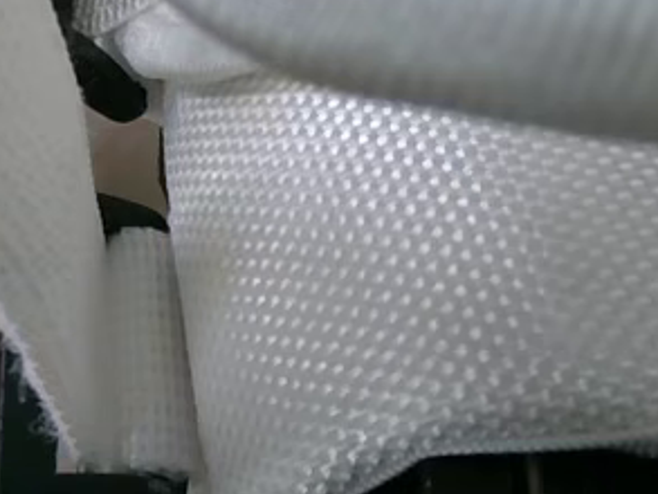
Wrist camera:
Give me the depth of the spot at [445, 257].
6.2 cm

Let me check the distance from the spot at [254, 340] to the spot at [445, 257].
1.9 cm

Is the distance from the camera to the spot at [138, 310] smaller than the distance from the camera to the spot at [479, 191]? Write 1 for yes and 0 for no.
0

